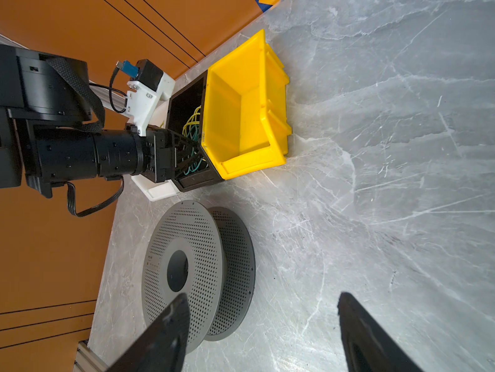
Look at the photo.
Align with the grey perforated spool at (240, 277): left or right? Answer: left
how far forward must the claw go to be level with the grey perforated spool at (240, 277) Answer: 167 millimetres
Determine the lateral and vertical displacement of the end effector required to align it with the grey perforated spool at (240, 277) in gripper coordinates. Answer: left 33 millimetres, down 179 millimetres
